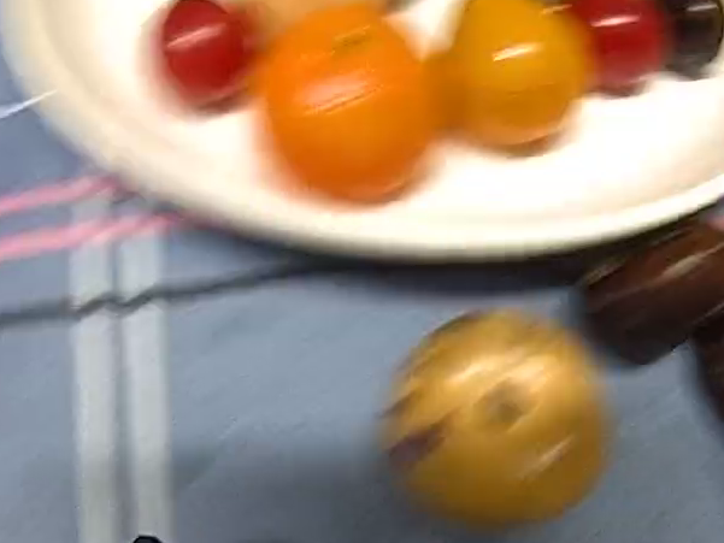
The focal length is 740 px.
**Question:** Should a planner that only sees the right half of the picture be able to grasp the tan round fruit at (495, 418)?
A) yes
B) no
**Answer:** A

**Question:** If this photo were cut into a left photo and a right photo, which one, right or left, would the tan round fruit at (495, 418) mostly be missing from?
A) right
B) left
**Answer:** B

